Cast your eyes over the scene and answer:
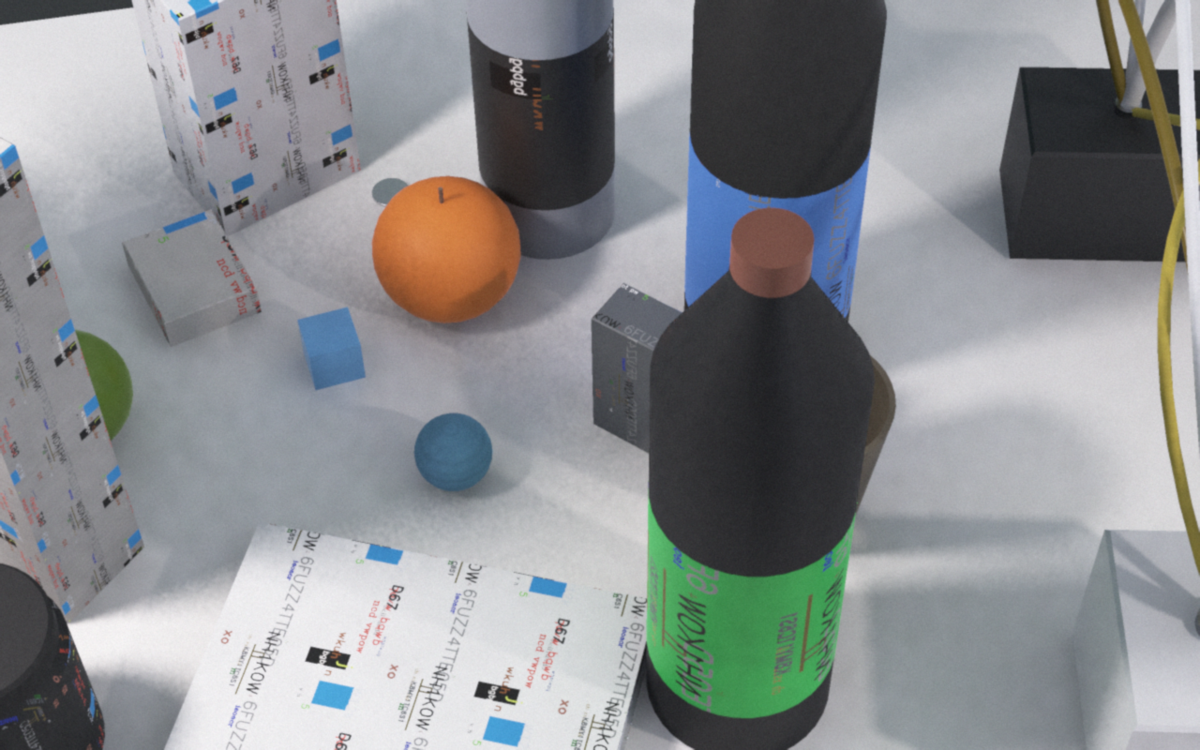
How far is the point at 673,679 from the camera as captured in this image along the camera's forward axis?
93.8cm

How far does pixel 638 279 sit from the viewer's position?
115.7 centimetres

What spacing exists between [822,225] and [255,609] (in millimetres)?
328

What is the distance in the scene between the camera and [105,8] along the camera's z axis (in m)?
2.28

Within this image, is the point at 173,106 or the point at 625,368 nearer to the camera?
the point at 625,368

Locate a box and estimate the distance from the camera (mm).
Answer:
(191, 277), 1133 mm

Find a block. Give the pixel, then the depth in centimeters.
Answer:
(331, 348), 109.2 centimeters

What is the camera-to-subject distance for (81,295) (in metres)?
1.15

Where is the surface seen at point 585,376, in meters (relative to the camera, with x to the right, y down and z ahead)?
(-0.008, 0.001, 1.114)

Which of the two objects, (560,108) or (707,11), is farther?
(560,108)

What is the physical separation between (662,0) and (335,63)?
0.25 m

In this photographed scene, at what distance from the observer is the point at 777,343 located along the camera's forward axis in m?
0.77

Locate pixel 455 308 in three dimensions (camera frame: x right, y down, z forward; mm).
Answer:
(-77, -35, 1101)

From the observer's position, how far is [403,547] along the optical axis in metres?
1.05

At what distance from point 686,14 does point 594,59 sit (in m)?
0.24

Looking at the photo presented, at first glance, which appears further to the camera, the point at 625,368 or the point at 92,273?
the point at 92,273

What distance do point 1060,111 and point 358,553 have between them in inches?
17.44

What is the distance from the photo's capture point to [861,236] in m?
1.18

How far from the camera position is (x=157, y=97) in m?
1.16
